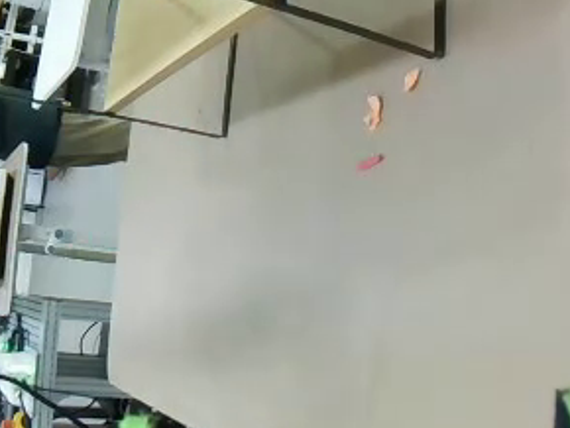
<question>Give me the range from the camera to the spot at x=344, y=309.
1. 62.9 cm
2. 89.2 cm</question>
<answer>1</answer>
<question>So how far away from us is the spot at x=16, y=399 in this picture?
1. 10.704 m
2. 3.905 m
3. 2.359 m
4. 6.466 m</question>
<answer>3</answer>
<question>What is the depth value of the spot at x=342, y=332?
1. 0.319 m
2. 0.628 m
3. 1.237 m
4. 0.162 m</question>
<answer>2</answer>
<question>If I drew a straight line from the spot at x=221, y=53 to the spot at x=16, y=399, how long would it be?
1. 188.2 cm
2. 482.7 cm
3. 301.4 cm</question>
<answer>1</answer>
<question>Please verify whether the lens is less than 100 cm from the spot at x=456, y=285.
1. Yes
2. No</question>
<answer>1</answer>
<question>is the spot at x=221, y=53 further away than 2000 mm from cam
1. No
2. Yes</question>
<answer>1</answer>
